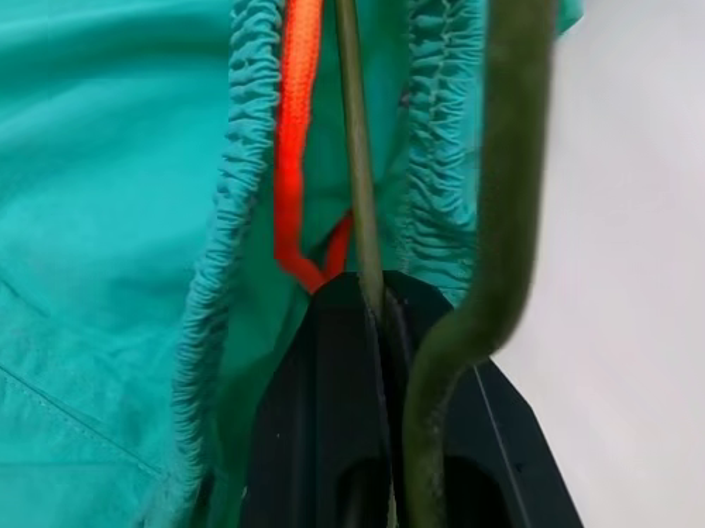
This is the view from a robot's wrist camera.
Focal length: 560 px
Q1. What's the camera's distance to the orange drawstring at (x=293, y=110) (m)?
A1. 0.081 meters

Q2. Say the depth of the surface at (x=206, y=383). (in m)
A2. 0.086 meters

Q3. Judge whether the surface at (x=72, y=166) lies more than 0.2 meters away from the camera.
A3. Nope

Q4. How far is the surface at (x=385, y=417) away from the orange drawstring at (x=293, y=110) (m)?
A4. 0.045 meters

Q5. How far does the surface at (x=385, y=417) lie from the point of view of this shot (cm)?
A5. 6.3 centimeters

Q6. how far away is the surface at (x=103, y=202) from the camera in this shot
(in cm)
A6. 14.2 centimeters

